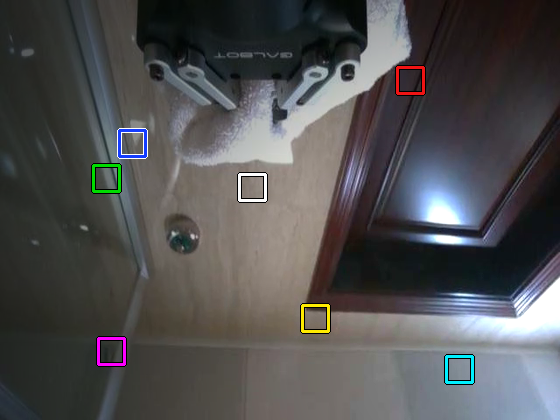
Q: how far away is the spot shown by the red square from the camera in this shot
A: approximately 69.7 centimetres
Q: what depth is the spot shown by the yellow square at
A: approximately 107.9 centimetres
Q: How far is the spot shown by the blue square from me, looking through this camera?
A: approximately 64.7 centimetres
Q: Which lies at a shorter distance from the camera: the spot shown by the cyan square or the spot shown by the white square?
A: the spot shown by the white square
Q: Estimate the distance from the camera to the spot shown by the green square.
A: approximately 63.9 centimetres
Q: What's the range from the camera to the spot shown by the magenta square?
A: approximately 70.0 centimetres
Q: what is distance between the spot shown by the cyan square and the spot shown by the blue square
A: approximately 138.9 centimetres
